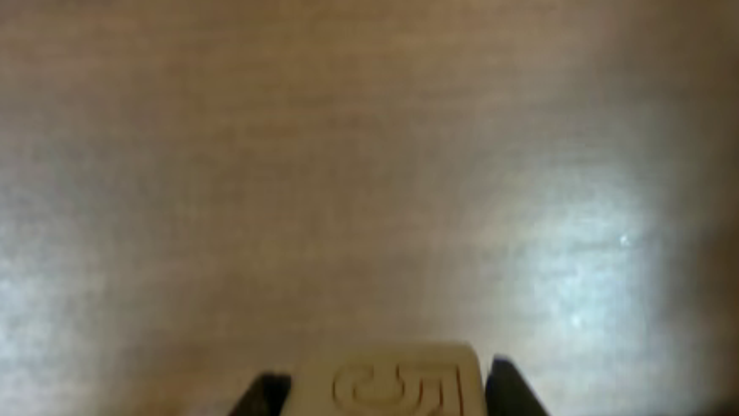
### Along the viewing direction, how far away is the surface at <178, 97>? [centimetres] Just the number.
22

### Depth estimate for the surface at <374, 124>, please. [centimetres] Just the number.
23

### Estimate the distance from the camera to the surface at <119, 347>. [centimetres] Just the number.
26

